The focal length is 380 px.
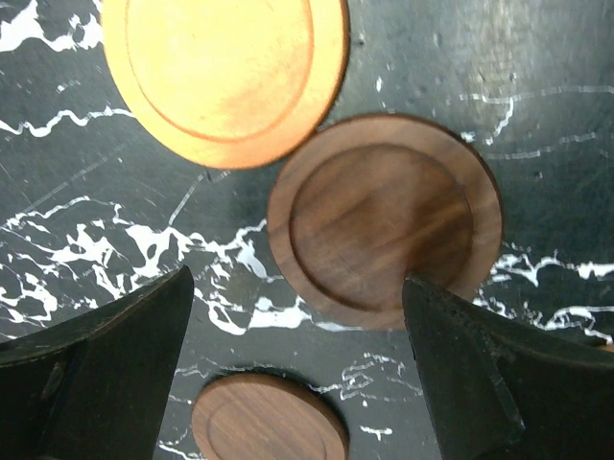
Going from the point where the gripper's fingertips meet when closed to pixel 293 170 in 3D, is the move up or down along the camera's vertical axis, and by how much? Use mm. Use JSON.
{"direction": "up", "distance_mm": 42}

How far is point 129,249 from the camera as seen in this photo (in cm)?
18.2

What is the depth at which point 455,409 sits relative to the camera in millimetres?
97

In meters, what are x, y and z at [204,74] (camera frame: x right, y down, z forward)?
(-0.035, -0.058, 0.136)

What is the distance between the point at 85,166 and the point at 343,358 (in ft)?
0.490

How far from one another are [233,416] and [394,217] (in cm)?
14.2

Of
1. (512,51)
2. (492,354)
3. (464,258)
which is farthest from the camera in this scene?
(464,258)

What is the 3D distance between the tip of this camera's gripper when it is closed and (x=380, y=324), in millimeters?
43

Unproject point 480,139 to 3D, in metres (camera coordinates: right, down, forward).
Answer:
(0.063, -0.032, 0.131)

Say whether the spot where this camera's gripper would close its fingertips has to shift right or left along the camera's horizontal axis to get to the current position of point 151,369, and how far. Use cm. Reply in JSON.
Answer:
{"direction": "left", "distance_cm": 4.2}

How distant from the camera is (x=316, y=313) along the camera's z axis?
6.83 inches

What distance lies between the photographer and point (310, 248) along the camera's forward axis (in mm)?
154

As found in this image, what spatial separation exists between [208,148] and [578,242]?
143mm

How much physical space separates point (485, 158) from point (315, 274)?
7.8 cm

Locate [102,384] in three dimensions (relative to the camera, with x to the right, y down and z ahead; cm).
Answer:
(-4.4, 3.4, 8.3)

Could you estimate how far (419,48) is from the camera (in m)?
0.124

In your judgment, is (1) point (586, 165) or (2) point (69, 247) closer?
(1) point (586, 165)

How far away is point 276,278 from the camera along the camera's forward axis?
0.171 meters

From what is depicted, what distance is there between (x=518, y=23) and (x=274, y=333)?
15.5 cm

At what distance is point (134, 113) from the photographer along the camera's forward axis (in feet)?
0.479

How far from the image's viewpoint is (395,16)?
0.122 meters

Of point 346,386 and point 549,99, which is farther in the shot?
point 346,386

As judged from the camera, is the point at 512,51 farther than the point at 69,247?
No

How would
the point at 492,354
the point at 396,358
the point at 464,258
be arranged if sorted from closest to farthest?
the point at 492,354 → the point at 464,258 → the point at 396,358

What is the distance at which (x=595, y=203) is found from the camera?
0.131m

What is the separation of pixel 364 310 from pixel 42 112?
164 mm

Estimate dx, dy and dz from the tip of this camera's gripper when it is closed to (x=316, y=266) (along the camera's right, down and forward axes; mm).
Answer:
(9, -4, 8)
